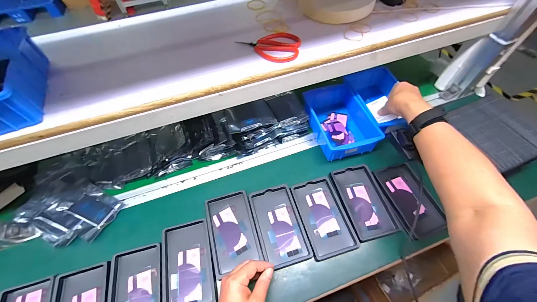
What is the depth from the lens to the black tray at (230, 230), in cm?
46.7
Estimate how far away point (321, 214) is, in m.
0.472
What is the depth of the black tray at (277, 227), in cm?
47.1
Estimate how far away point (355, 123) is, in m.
0.559
